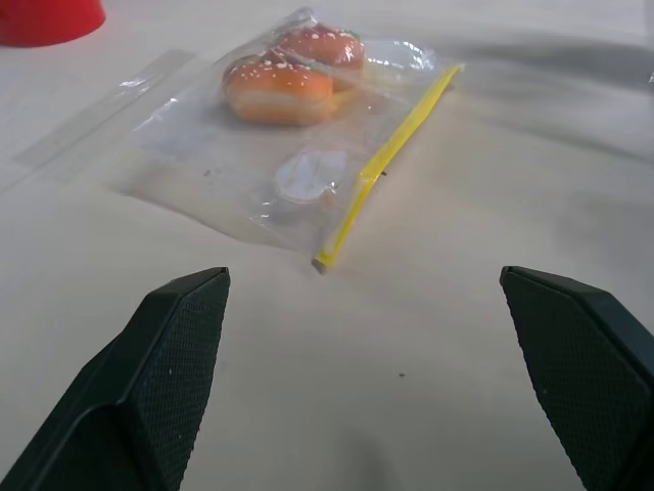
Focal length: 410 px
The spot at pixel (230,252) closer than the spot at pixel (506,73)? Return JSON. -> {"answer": true}
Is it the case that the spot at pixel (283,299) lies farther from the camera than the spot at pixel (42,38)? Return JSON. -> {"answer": false}
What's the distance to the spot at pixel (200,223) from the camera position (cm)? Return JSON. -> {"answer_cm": 20.9}
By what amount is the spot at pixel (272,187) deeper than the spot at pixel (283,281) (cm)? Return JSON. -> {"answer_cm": 4.0}
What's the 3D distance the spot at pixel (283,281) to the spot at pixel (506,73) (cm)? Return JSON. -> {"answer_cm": 24.0}
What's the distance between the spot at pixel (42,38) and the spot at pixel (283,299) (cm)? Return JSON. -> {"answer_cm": 39.3}
